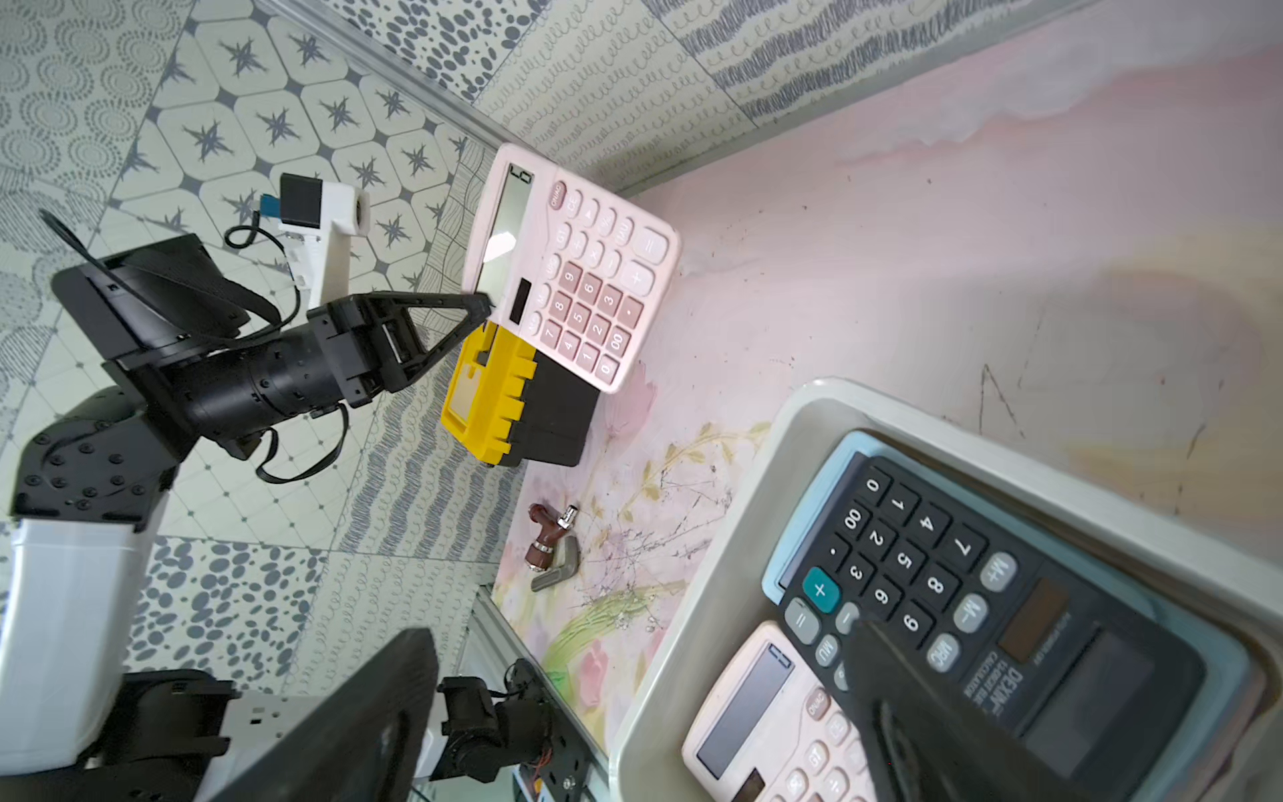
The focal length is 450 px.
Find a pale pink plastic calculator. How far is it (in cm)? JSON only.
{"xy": [572, 257], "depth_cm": 31.6}
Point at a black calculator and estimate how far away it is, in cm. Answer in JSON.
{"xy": [1084, 680], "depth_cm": 16.9}
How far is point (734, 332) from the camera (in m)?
0.517
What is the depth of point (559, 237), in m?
0.317
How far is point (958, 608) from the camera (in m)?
0.208
